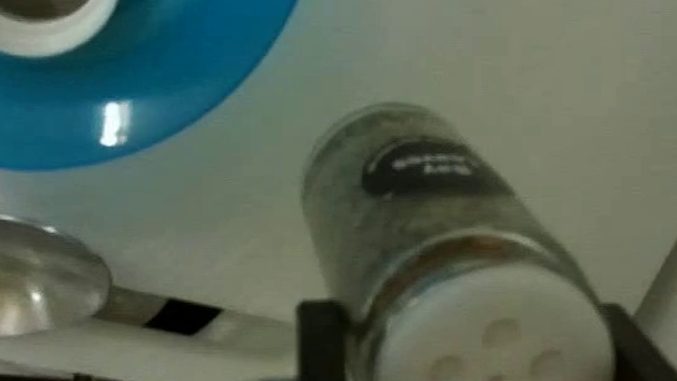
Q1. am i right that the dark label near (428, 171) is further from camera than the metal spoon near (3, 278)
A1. no

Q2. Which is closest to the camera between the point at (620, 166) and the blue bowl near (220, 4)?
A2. Pretty sure it's the blue bowl near (220, 4).

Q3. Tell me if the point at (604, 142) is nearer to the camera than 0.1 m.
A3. no

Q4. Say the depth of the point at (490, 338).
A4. That's 14.7 cm.

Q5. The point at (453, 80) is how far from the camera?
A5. I'd say 26.4 cm.

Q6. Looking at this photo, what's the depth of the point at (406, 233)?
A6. Estimated at 16.2 cm.

